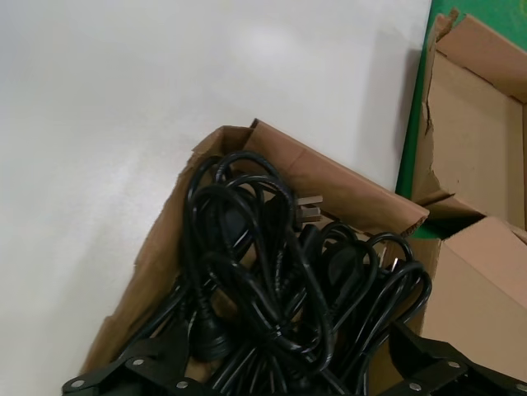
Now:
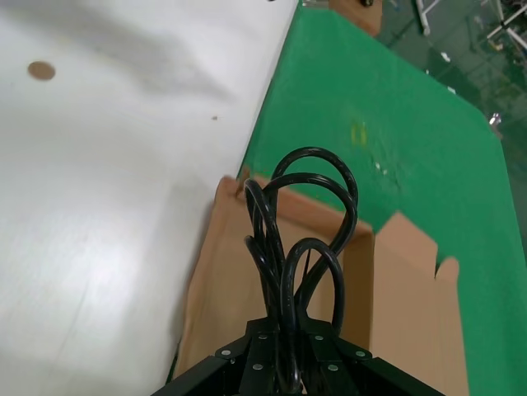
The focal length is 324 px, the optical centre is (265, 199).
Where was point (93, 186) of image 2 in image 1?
[319, 22]
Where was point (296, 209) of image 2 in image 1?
[492, 57]
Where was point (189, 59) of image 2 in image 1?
out of view
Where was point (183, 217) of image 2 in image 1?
[389, 59]
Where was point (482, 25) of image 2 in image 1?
out of view
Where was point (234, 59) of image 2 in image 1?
out of view
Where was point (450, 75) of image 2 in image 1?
out of view
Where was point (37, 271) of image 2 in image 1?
[294, 82]
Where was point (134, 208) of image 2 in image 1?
[352, 45]
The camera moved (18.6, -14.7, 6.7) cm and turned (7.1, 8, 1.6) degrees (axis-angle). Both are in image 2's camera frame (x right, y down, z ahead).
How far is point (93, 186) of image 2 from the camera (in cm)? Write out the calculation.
Same point in image 1: (319, 22)
Lens distortion: small
With the camera's turn undone = (319, 22) rotated by (-7.1, -8, -1.6) degrees = (267, 72)
Shift in x = 267 − 93 = 174 px
Pixels from centre = 267 − 265 = 2 px
Depth = (focal length × move right − pixels from centre × move ahead) ÷ shift = (324 × 18.6 − 2 × 6.7) ÷ 174 = (6026.4 − 13.4) ÷ 174 = 6013 ÷ 174 = 34.6 cm
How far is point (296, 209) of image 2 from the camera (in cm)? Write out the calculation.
Same point in image 1: (492, 57)
Lens distortion: small
With the camera's turn undone = (492, 57) rotated by (-7.1, -8, -1.6) degrees = (419, 107)
Shift in x = 419 − 296 = 123 px
Pixels from centre = 419 − 265 = 154 px
Depth = (focal length × move right − pixels from centre × move ahead) ÷ shift = (324 × 18.6 − 154 × 6.7) ÷ 123 = (6026.4 − 1031.8) ÷ 123 = 4994.6 ÷ 123 = 40.6 cm
